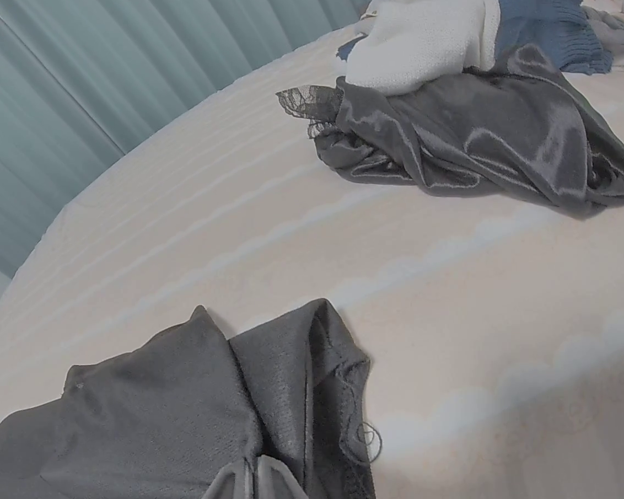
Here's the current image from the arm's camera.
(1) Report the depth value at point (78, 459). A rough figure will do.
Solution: It's 11 cm away.
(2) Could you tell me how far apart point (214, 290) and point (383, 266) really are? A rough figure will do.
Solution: 12 cm
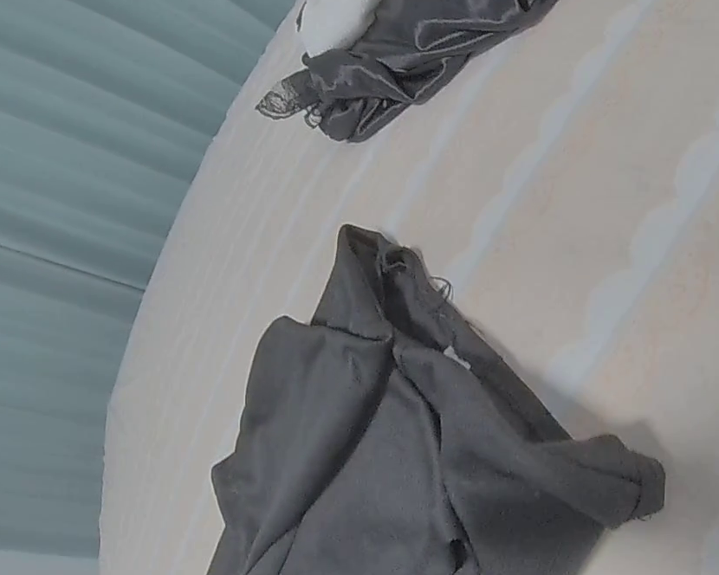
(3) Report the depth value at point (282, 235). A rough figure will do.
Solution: It's 42 cm away.
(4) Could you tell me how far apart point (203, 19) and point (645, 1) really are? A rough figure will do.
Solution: 152 cm
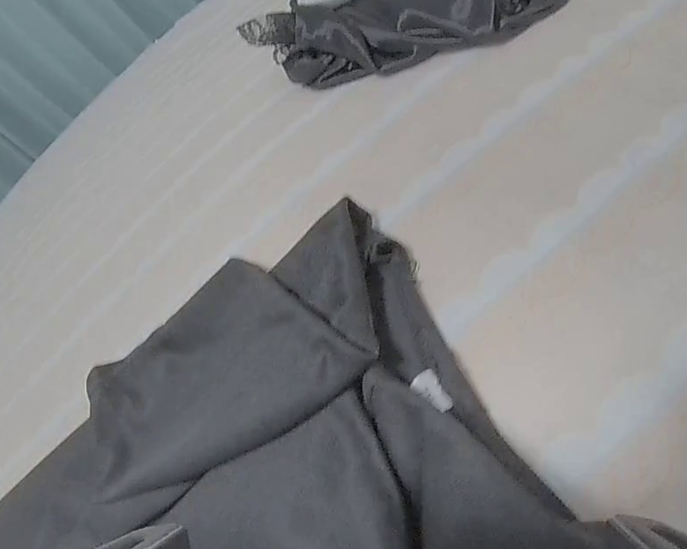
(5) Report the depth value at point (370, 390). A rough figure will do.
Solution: It's 18 cm away.
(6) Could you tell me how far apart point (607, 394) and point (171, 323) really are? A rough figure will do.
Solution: 23 cm
